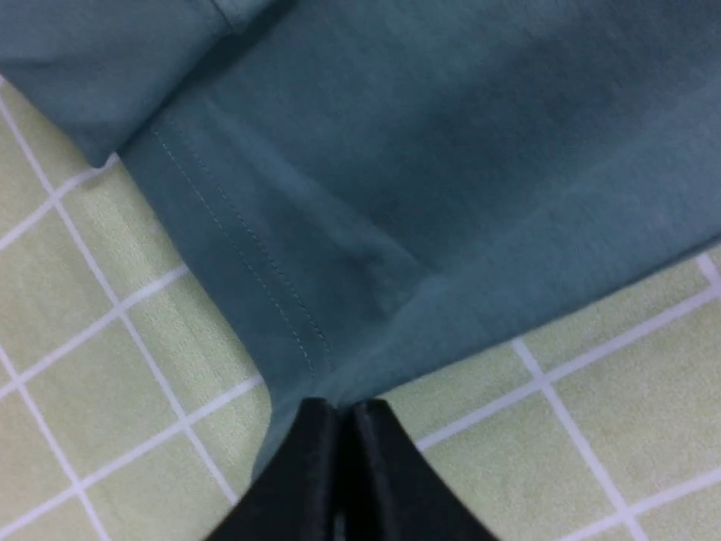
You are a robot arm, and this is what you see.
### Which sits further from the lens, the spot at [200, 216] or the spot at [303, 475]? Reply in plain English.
the spot at [200, 216]

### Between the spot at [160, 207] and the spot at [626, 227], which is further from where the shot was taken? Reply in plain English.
Farther: the spot at [160, 207]

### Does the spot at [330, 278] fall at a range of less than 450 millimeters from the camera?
yes

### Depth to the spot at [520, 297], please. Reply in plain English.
Depth: 169 millimeters.

